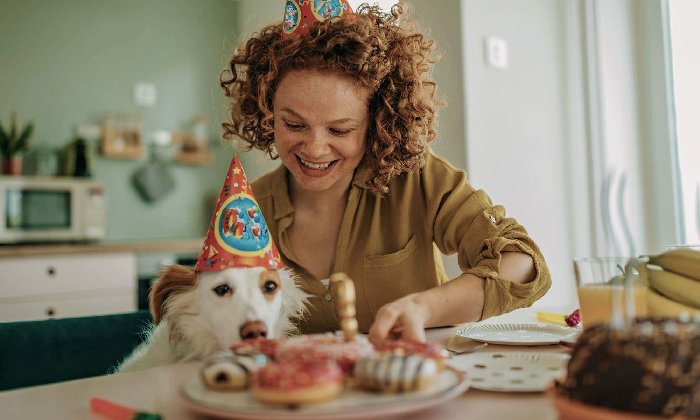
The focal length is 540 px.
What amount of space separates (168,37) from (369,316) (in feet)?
10.2

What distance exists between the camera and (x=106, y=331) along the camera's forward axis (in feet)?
3.55

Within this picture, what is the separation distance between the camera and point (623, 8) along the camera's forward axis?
6.91 feet

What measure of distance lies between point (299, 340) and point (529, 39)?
1.88m

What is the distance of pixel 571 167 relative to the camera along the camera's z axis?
85.5 inches

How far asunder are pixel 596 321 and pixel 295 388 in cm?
42

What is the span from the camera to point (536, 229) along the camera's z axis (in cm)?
207

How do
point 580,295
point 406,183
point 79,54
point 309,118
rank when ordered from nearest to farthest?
point 580,295
point 309,118
point 406,183
point 79,54

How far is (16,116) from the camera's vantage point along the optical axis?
3139 millimetres

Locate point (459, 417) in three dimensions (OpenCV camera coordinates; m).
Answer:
(0.10, 0.19, 0.50)

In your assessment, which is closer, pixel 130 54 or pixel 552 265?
pixel 552 265

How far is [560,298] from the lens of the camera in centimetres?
211

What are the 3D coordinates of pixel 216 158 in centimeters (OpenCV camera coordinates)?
(-95, -37, 385)

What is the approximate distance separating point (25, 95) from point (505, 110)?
2.80m

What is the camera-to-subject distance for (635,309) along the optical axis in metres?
0.65

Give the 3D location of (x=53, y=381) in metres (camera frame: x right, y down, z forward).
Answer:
(-0.57, 0.33, 1.03)

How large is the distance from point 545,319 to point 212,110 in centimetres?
326

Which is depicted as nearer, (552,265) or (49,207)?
(552,265)

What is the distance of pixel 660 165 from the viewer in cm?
206

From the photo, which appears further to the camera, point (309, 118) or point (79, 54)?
point (79, 54)

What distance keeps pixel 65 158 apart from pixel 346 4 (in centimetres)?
264

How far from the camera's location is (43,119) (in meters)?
3.23

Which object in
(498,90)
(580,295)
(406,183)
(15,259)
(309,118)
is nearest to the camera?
(580,295)
